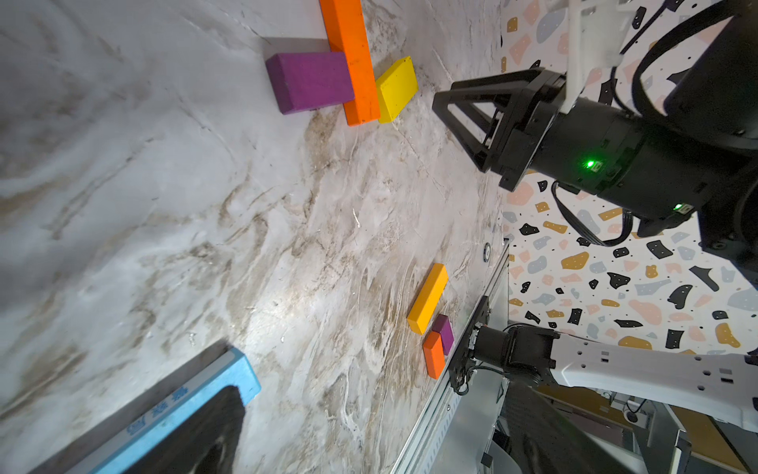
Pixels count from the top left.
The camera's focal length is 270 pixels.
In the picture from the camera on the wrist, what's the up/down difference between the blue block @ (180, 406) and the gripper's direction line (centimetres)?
Down by 3.8 cm
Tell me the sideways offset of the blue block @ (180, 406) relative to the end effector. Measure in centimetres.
Left by 9.6 cm
